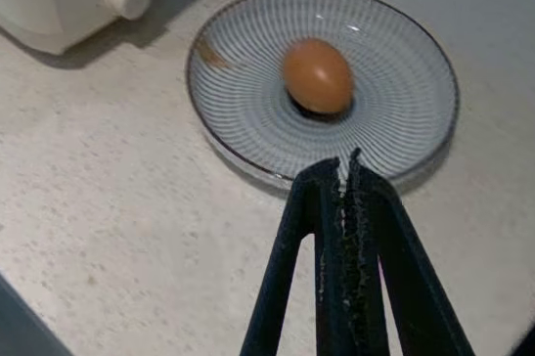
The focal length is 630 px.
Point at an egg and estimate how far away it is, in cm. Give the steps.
Pixel: (318, 79)
Edge pixels: (317, 39), (317, 113)
Span in pixels = 113 - 39 = 74 px
True span ~ 4.7 cm
Depth = focal length * true span / span in pixels = 630 * 4.7 / 74 = 40.0 cm
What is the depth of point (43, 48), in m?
0.406
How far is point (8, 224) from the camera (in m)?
0.365
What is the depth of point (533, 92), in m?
0.457
